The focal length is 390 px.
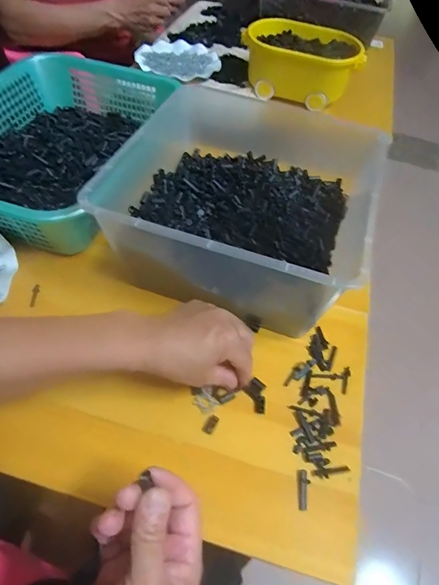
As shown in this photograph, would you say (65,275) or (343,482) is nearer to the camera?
(343,482)

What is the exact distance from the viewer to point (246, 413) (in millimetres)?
417

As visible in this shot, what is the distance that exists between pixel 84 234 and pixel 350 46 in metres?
0.67

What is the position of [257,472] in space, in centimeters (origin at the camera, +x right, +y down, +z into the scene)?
(3.7, 17.9, 38.4)

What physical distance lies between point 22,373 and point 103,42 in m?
1.01

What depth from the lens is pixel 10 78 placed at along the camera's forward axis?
0.64 metres

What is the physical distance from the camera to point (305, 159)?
2.465 ft

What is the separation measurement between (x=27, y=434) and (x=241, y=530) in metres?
0.22

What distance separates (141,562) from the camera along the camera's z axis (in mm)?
246

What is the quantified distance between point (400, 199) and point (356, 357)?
1.33m

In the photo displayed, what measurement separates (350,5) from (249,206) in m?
0.77

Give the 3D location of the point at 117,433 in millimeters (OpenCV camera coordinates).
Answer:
(-104, 143, 393)

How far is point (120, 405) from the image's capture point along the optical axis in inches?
15.99

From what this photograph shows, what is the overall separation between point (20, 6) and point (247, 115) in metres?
0.59

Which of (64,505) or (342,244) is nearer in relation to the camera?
(342,244)

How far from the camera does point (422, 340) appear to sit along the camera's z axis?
56.02 inches

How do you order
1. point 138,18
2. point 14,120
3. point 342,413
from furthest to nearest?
point 138,18 > point 14,120 > point 342,413

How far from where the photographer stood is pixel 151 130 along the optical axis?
507 mm

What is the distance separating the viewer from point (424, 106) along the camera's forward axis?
224.3 centimetres

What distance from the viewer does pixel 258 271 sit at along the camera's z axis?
1.596 ft

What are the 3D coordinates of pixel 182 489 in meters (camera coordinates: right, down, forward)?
(-0.027, 0.145, 0.286)

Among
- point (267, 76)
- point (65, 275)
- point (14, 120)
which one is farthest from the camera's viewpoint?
point (267, 76)

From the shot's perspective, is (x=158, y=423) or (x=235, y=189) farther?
(x=235, y=189)
